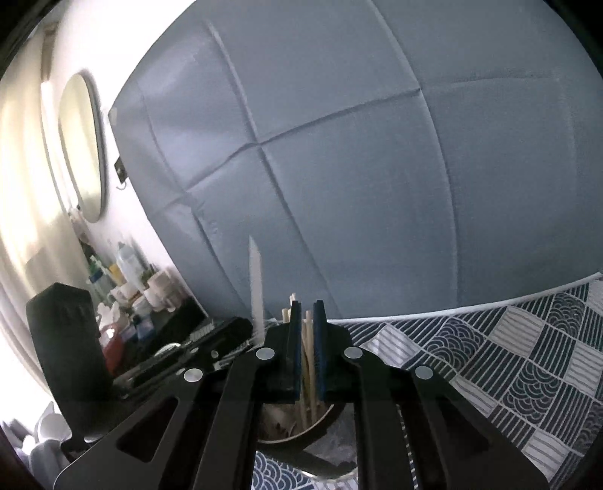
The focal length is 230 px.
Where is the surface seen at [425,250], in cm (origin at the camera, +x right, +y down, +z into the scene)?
(16.0, -0.1, 26.6)

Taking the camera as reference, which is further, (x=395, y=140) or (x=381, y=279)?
(x=381, y=279)

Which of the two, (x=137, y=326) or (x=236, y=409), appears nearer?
(x=236, y=409)

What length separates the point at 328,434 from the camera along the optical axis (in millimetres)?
107

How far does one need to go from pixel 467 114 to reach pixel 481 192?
91mm

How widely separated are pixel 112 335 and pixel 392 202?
63.4cm

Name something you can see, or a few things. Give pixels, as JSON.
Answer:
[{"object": "oval mirror", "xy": [81, 147]}]

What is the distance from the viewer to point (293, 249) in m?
0.346

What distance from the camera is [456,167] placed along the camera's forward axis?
199 mm

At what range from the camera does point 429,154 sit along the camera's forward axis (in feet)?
0.676

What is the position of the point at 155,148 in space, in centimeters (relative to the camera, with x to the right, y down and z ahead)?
(-27.9, -19.6, 34.9)

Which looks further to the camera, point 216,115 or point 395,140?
point 216,115

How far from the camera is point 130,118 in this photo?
33.2cm

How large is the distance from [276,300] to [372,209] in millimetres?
254

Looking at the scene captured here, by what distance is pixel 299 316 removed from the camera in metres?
0.106

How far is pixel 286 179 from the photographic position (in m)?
0.287

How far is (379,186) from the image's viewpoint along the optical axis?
0.248 meters

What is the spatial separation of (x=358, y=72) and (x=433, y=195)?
0.159 meters
